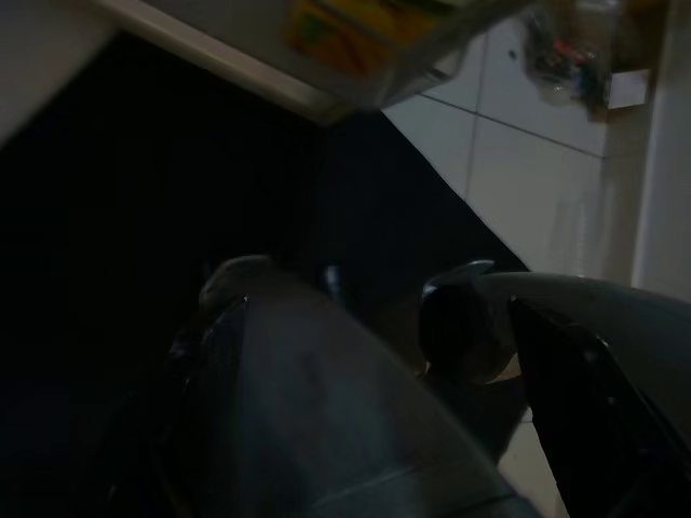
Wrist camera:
Q1. which one closer to camera, the spot at pixel (366, 80) or the spot at pixel (208, 50)?
A1. spot at pixel (366, 80)

Q2. Can you tell if the spot at pixel (4, 125) is more than 8in away from the camera? (Y/N)
A2. Y

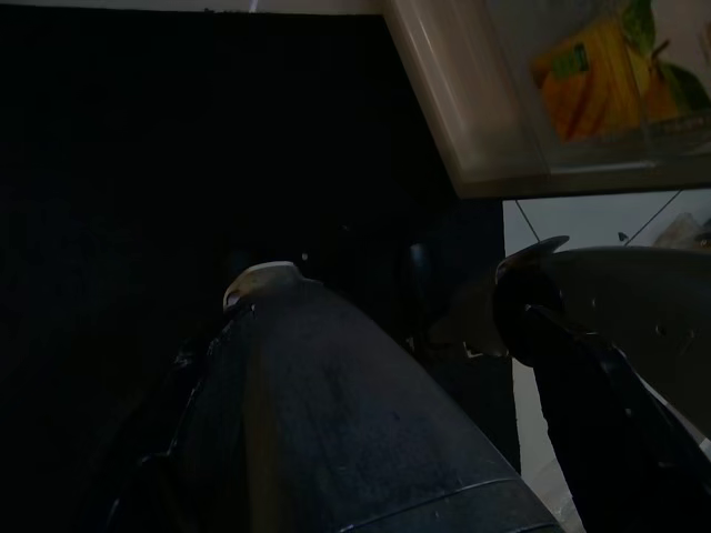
Q3. which one closer to camera, the spot at pixel (161, 386) or the juice carton seen at (594, 77)?
A3. spot at pixel (161, 386)

Q4. Can you tell if the spot at pixel (166, 299) is more than 30in away from the camera? (Y/N)
A4. N

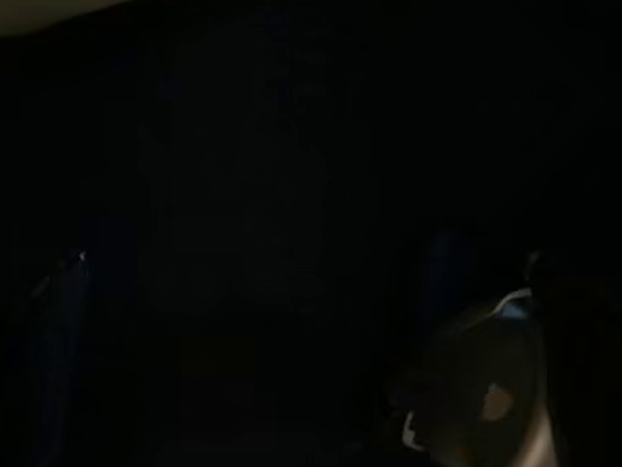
Q5. Can you tell if the black mat seen at (220, 209) is more than 50in away from the camera? (Y/N)
A5. N

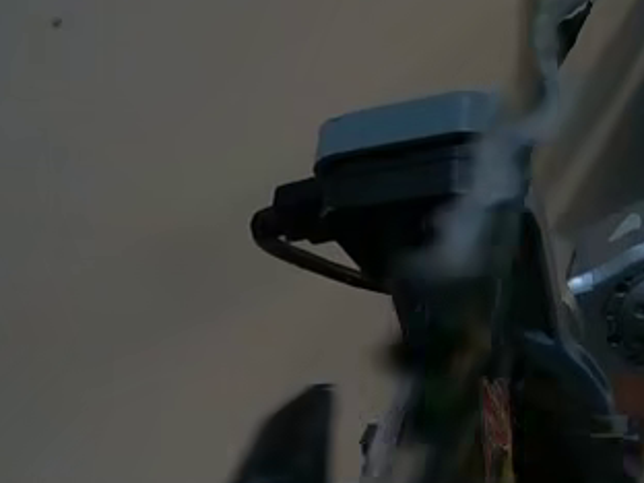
Q6. Can you tell if the spot at pixel (632, 366) is more than 9in away from the camera? (Y/N)
A6. Y

